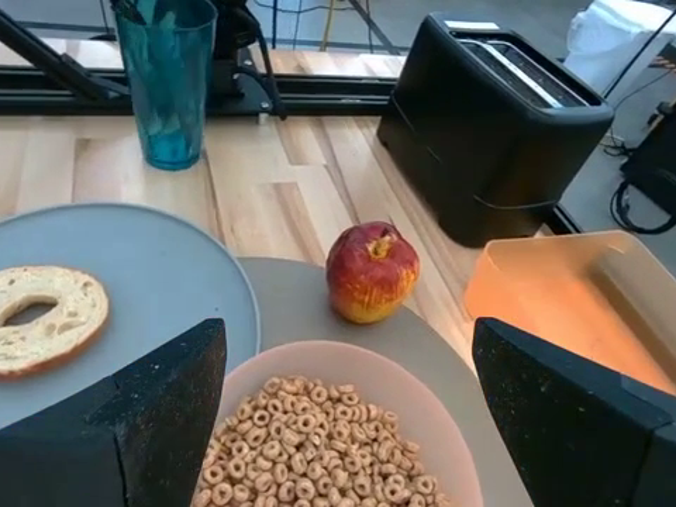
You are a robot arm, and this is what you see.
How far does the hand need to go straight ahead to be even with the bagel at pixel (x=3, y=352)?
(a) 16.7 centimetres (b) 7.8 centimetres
(a)
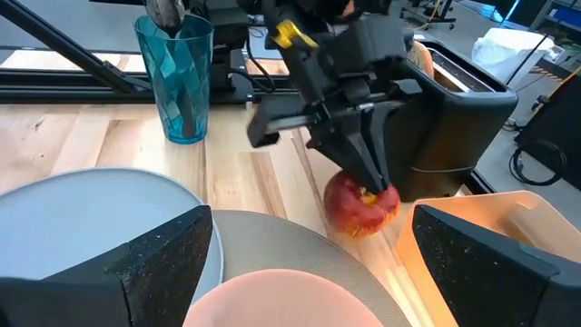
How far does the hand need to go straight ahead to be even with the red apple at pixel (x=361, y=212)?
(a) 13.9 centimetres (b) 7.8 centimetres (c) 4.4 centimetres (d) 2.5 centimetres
(a)
